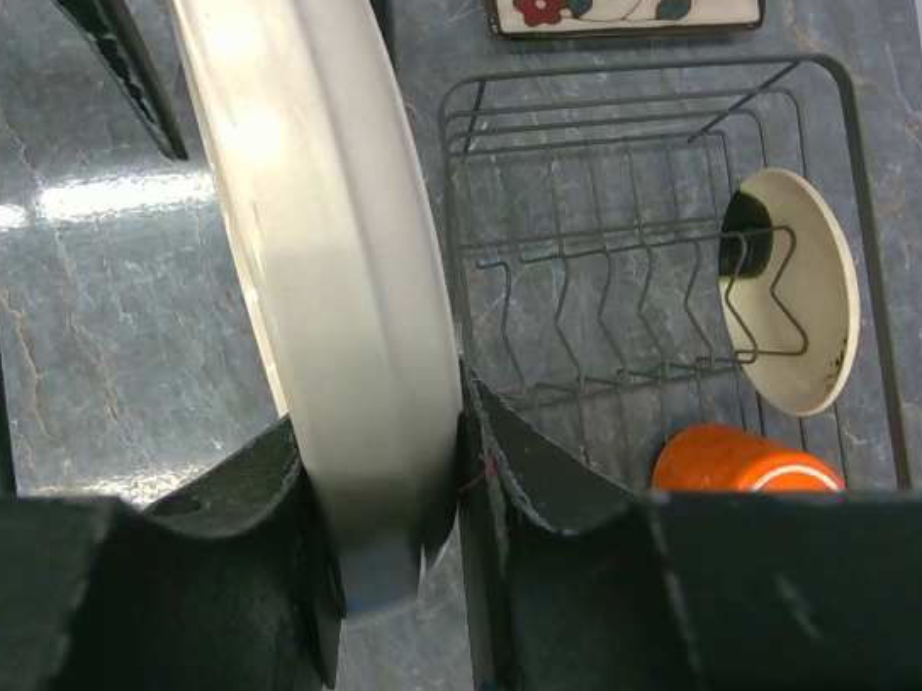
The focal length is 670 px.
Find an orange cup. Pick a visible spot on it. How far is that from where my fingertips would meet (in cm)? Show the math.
Where the fingertips would meet: pixel (404, 379), depth: about 14.9 cm
Orange cup: pixel (712, 455), depth: about 40.8 cm
Forward = object depth - fingertip depth = 40.8 - 14.9 = 25.9 cm
Right of the fingertips: about 18.7 cm
Down from the fingertips: about 8.4 cm
Straight-line distance = sqrt(forward^2 + right^2 + down^2) = sqrt(25.9^2 + 18.7^2 + 8.4^2) = 33.0 cm
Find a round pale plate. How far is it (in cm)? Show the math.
Pixel: (817, 284)
Opposite edges: (769, 169), (810, 415)
Apparent size = sqrt((810 - 769)^2 + (415 - 169)^2) = 249 px
True size: about 14.8 cm
Depth = focal length * true size / apparent size = 670 * 14.8 / 249 = 39.8 cm
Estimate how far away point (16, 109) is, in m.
0.419
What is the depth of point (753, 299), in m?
0.449
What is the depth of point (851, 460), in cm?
50.4
